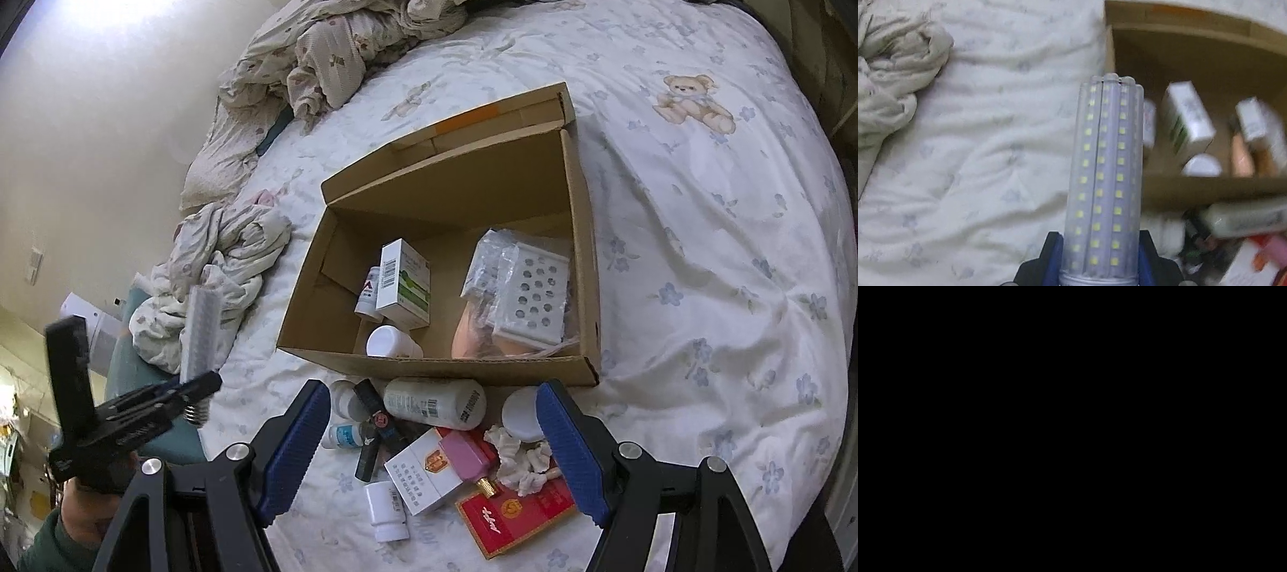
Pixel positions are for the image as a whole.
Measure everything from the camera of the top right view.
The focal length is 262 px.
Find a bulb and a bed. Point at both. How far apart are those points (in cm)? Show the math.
Bulb: pixel (1106, 185), depth ≈ 11.1 cm
Bed: pixel (996, 109), depth ≈ 32.5 cm
Offset in the image plane ≈ 16.6 cm
Depth offset = 32.5 − 11.1 = 21.4 cm
Distance = √(offset in the image plane² + depth offset²) = √(16.6² + 21.4²) = 27.1 cm
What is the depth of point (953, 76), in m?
0.357
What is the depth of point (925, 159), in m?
0.291
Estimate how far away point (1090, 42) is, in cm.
37.1
